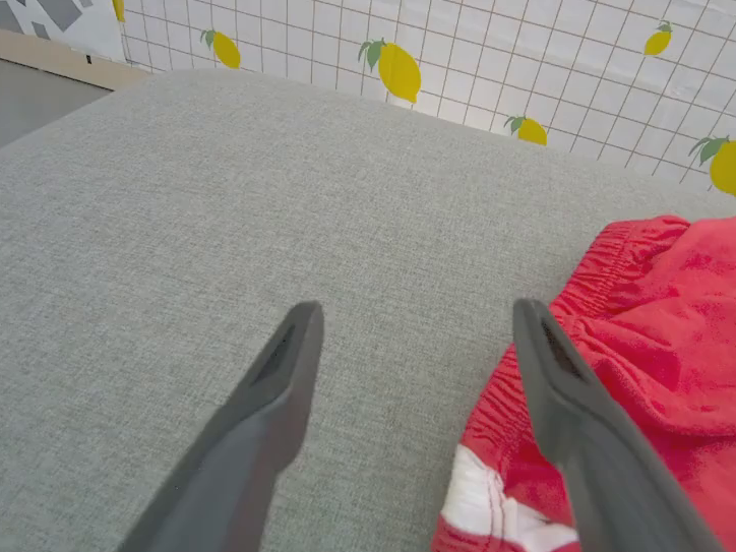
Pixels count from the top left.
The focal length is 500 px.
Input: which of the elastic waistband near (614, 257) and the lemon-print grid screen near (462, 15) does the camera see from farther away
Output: The lemon-print grid screen lies farther out.
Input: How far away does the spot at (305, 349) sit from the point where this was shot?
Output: Close to 0.100 metres.
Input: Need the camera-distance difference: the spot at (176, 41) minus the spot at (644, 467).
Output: I'd say 0.915 metres.
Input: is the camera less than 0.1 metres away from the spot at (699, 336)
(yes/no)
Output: No
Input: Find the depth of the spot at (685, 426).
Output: Approximately 0.161 metres.
